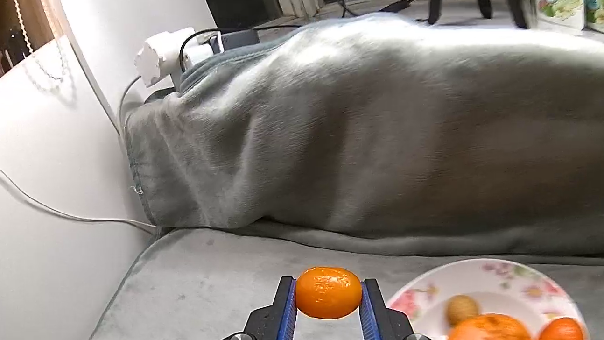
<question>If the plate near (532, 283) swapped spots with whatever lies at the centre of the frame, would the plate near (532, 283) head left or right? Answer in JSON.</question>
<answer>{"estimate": "left"}</answer>
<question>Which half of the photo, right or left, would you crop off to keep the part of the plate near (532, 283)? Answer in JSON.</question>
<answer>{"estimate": "left"}</answer>
